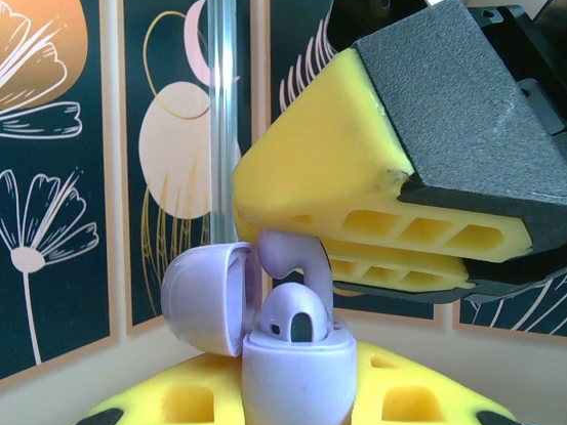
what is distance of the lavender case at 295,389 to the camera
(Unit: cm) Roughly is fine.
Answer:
Roughly 6 cm.
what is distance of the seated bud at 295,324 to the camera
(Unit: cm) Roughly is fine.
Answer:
Roughly 7 cm.
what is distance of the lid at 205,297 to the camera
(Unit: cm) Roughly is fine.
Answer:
Roughly 7 cm.
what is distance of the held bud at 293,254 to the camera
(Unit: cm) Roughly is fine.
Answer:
Roughly 9 cm.
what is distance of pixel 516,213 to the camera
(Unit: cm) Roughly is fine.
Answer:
Roughly 7 cm.
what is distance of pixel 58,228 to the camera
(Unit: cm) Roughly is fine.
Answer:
Roughly 53 cm.
